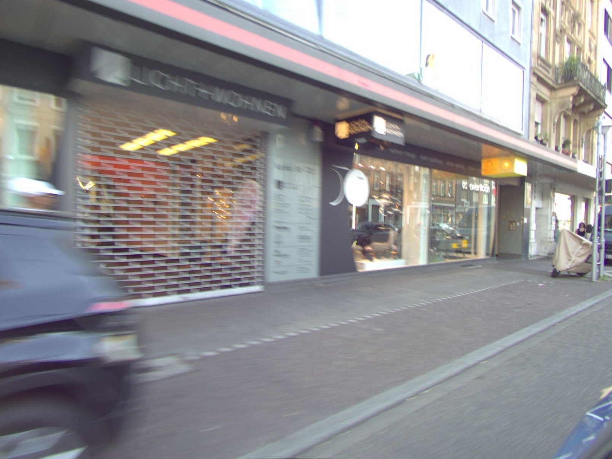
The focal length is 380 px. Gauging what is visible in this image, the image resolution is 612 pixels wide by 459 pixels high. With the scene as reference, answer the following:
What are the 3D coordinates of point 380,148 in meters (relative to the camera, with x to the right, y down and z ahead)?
(1.85, -1.94, 9.58)

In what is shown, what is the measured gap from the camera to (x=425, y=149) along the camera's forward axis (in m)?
10.9

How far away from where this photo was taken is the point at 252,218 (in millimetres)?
7459

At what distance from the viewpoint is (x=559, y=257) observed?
11198mm

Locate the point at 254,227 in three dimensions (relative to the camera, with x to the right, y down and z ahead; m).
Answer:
(-1.03, -0.04, 7.51)

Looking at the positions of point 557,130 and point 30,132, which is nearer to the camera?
point 30,132

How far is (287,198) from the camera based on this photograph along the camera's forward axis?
7.64 m

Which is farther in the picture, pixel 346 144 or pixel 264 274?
pixel 346 144

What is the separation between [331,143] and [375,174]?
6563 mm

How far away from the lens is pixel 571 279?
10.5 meters

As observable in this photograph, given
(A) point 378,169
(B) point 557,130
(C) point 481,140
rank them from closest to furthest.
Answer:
(C) point 481,140 → (A) point 378,169 → (B) point 557,130

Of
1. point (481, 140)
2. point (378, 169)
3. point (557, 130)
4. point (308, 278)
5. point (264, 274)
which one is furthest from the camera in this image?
point (557, 130)

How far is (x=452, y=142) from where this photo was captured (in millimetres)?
10520

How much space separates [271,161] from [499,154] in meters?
8.36

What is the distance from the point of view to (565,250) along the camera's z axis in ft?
36.3

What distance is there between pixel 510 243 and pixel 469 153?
20.6 ft

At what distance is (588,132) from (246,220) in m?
25.3

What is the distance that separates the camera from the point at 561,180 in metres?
19.1

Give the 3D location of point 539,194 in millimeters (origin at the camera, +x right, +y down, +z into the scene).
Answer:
(10929, -1558, 18116)

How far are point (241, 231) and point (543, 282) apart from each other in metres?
7.65

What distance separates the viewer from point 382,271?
9822 mm

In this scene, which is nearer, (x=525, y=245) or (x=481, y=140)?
(x=481, y=140)

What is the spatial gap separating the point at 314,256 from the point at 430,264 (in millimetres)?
4677
